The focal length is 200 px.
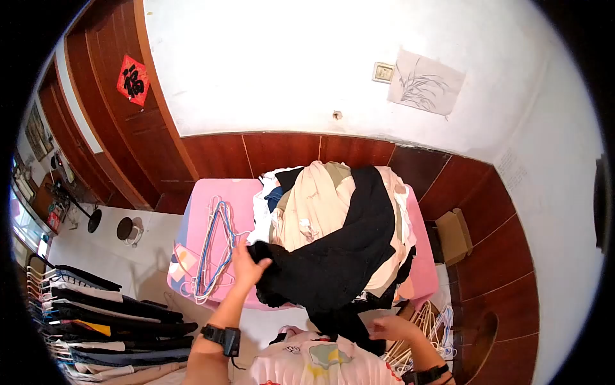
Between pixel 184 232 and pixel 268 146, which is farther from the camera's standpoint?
pixel 268 146

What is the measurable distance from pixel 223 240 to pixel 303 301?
427 millimetres

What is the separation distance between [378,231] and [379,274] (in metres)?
0.13

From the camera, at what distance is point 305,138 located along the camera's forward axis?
94.5 cm

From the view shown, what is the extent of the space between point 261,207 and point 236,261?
13.74 inches

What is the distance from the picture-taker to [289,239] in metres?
0.59

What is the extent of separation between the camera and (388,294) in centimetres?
59.8

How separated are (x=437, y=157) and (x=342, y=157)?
58.0 cm

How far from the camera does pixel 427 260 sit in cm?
72.2

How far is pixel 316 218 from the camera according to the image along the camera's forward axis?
613mm

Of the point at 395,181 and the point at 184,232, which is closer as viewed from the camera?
the point at 184,232

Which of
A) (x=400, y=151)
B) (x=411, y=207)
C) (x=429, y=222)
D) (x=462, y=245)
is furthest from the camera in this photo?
(x=429, y=222)

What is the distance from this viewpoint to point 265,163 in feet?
3.58

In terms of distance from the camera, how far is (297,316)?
1421 millimetres

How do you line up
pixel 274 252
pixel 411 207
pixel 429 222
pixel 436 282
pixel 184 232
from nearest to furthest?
1. pixel 274 252
2. pixel 436 282
3. pixel 184 232
4. pixel 411 207
5. pixel 429 222

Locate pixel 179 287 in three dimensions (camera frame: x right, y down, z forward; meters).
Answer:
(-0.549, 0.350, 0.643)

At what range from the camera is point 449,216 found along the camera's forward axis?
143.2 centimetres

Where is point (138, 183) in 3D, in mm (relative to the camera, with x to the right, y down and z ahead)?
(-1854, -231, 1535)

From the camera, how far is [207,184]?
0.97 meters

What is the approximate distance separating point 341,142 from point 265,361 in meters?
0.95

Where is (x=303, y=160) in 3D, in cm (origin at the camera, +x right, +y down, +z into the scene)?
(-3.0, -23.5, 105.0)

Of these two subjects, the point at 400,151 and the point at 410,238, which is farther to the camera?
the point at 400,151

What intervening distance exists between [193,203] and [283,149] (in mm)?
545
